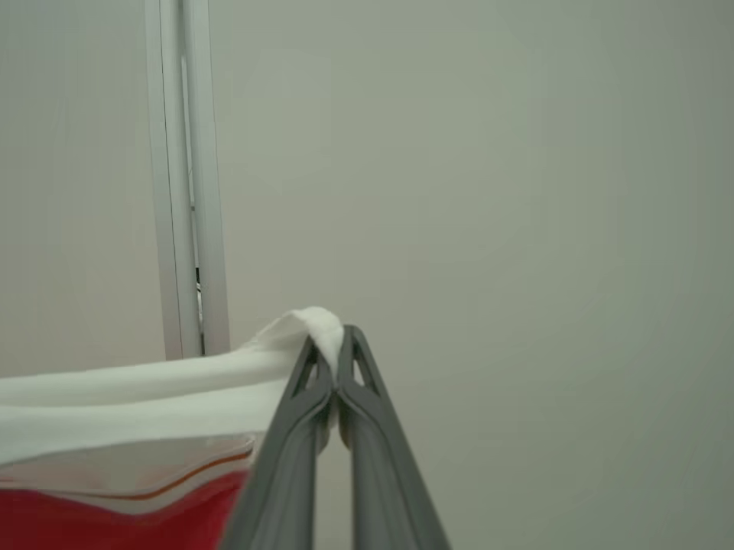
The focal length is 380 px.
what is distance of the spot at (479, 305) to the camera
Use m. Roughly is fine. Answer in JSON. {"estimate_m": 0.40}
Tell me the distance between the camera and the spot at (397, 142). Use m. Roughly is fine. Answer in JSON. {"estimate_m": 0.39}
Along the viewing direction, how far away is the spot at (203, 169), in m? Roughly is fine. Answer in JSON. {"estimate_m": 0.38}
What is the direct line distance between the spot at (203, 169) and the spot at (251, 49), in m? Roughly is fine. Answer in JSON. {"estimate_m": 0.14}
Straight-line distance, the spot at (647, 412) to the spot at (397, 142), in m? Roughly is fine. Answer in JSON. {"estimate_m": 0.39}
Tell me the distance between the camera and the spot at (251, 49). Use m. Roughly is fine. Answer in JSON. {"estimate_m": 0.38}
